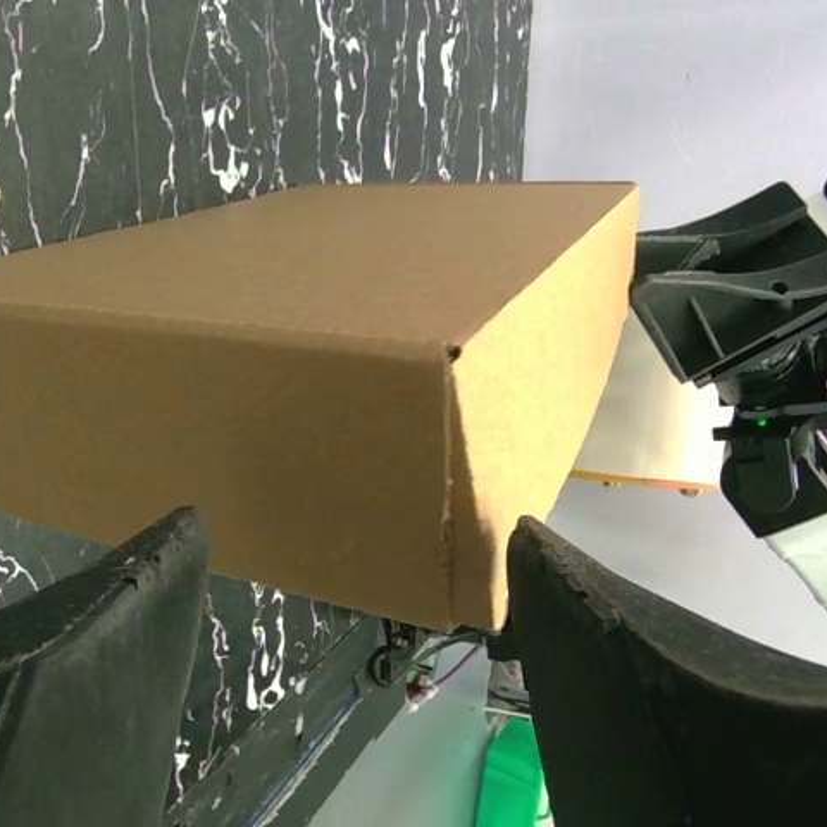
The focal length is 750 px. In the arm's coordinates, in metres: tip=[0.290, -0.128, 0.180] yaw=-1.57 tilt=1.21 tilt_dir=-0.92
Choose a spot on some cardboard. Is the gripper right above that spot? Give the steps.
Cardboard: at (304, 360)
Where the gripper would land: (272, 494)
Gap right in the picture ≈ -0.005 m, ignoring height (the point only appears right of the landing spot because of the viewpoint)
Gap up in the picture ≈ 0.031 m
Picture right, in the arm's axes = (cos(yaw), sin(yaw)) = (cos(-1.57), sin(-1.57)) = (0.001, -1.000)
Picture up, in the arm's axes = (-sin(yaw), cos(yaw)) = (1.000, 0.001)
Move = gap right · picture right + gap up · picture up = -0.005 · (0.001, -1.000) + 0.031 · (1.000, 0.001) = (0.031, 0.005) m
New position = tip + move = (0.290, -0.128) + (0.031, 0.005) = (0.321, -0.123) m
Length of the move = √(0.031² + 0.005²) = 0.031 m
Lined up (within 0.02 m)? 0.031 ≥ 0.02, so no
